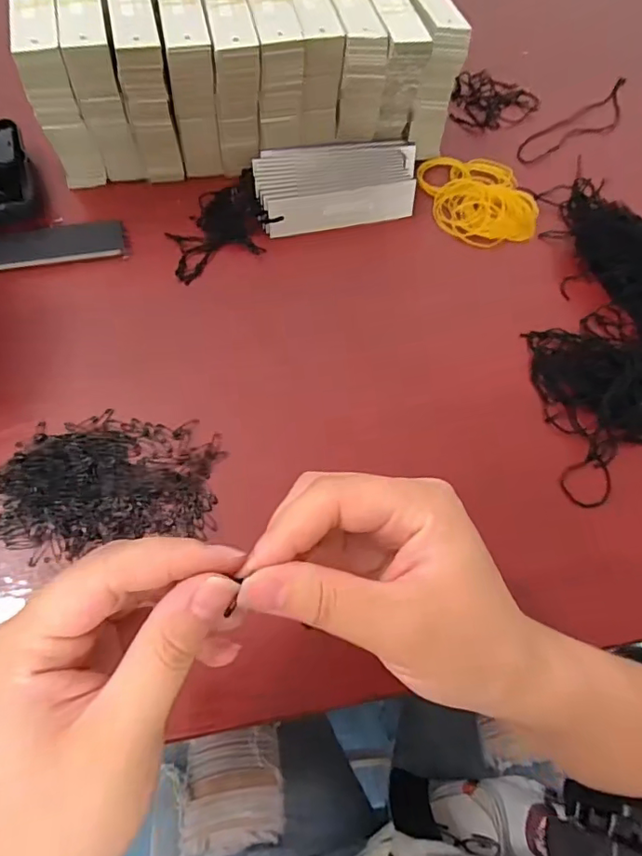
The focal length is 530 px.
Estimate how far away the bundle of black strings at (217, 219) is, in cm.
43.3
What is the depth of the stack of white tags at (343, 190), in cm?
45.4
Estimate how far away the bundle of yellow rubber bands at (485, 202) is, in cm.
47.2
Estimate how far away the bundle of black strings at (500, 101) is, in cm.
54.6
